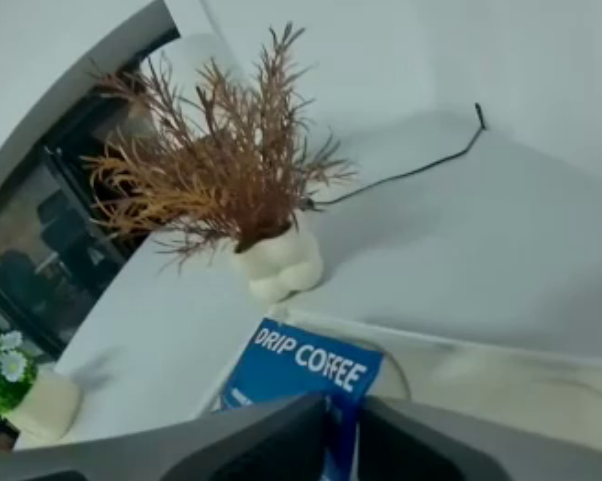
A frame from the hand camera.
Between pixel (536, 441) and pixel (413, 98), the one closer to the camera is pixel (536, 441).
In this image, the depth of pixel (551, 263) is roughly 19.4 cm.
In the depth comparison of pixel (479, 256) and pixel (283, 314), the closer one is pixel (283, 314).
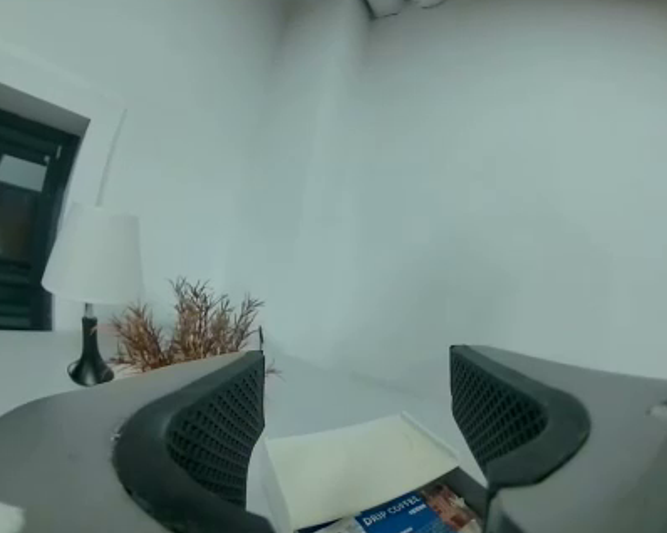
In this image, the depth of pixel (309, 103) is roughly 79.5 cm.
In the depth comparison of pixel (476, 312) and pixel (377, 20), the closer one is pixel (476, 312).
